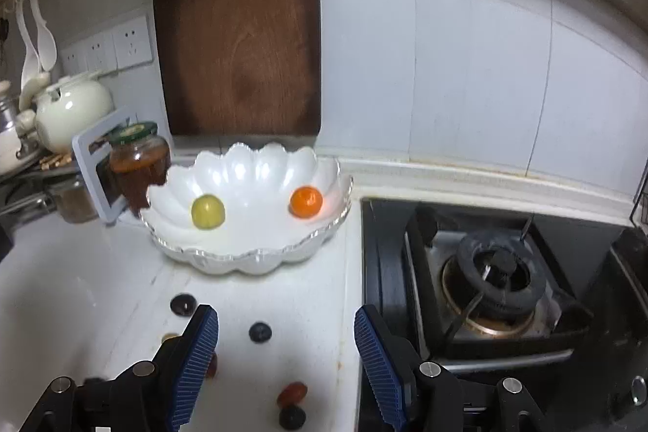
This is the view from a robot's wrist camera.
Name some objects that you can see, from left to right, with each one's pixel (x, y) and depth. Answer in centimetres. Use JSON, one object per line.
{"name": "white ceramic pot", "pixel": [69, 106], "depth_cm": 36.8}
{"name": "white power socket", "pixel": [73, 59], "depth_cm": 43.7}
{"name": "white power socket", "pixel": [100, 53], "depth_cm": 42.8}
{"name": "white power socket", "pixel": [131, 39], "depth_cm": 41.0}
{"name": "glass jar", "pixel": [140, 158], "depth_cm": 39.8}
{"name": "dark blueberry", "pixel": [182, 305], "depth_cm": 29.5}
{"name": "green grape", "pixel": [208, 212], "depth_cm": 39.6}
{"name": "white scalloped bowl", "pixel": [258, 233], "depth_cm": 40.3}
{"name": "dark blueberry", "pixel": [260, 332], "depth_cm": 27.4}
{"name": "dark blueberry", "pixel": [291, 417], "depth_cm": 20.4}
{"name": "orange cherry tomato", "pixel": [305, 202], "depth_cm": 40.3}

